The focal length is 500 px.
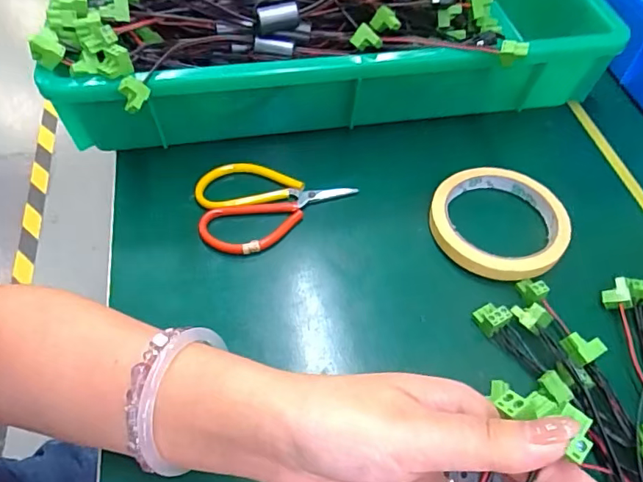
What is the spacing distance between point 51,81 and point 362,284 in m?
0.242

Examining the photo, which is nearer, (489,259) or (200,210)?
(489,259)

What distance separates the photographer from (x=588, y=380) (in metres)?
0.285

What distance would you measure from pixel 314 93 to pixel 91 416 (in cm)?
25.7

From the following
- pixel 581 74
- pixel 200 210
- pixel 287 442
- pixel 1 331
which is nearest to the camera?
pixel 287 442

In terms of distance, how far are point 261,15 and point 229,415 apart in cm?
26.6

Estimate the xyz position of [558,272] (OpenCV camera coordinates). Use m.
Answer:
(0.188, 0.025, 0.396)

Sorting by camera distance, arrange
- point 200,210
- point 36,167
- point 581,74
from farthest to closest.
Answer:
point 36,167, point 581,74, point 200,210

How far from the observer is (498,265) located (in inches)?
12.95

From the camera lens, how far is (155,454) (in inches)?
8.43

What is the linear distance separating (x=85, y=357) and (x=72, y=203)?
1.444 metres

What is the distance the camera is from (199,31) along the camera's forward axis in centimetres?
36.1

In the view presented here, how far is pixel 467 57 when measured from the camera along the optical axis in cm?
35.7

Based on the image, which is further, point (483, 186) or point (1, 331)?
point (483, 186)

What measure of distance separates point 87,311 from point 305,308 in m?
0.130

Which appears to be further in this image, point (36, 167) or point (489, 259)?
point (36, 167)

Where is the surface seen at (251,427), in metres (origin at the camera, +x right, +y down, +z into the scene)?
(-0.026, 0.071, 0.188)

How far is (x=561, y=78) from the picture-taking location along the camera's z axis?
406mm

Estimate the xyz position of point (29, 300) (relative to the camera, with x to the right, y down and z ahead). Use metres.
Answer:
(-0.158, 0.032, 0.269)

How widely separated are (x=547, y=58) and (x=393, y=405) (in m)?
0.314

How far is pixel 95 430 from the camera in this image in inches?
9.39

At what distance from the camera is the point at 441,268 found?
1.139 ft

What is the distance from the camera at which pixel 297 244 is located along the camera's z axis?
1.147 ft
